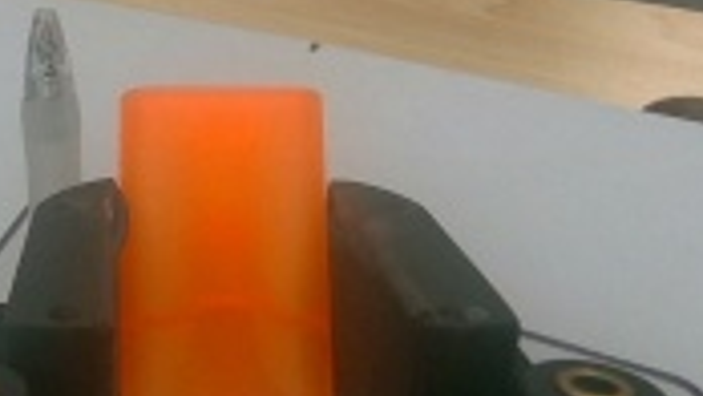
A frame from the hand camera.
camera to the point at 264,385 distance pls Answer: The depth is 9.1 cm.
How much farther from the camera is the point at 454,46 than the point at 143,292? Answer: Estimated 32.6 cm.
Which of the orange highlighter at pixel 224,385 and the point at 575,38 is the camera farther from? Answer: That would be the point at 575,38.
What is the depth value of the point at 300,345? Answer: The depth is 9.3 cm.
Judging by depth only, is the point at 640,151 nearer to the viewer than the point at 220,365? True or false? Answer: False.
